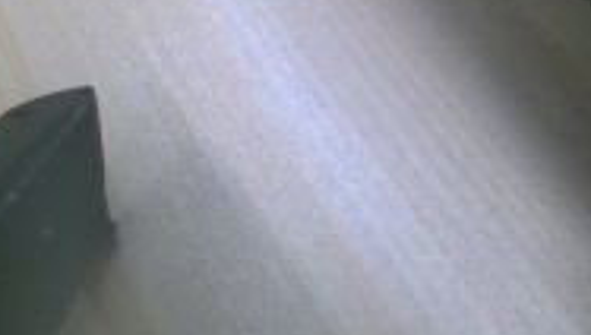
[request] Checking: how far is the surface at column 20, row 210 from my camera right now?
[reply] The depth is 7.1 centimetres.
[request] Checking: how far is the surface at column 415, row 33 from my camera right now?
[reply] The depth is 11.3 centimetres.
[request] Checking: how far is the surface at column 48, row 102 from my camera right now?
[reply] The depth is 8.7 centimetres.
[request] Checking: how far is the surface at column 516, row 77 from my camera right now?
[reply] The depth is 10.9 centimetres.
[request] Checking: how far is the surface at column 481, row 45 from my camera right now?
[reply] The depth is 11.1 centimetres.
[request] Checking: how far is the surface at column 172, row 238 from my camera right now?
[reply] The depth is 10.3 centimetres.
